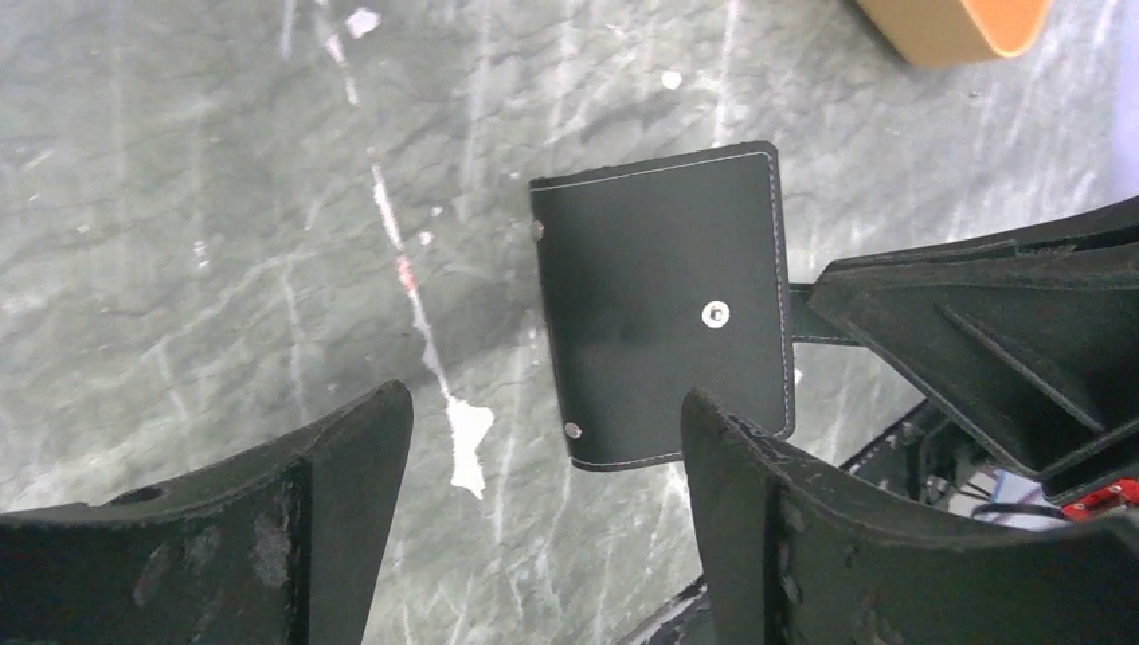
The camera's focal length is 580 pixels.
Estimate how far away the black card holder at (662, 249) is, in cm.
18.9
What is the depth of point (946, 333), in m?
0.166
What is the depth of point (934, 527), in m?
0.061
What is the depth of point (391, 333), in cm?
17.6
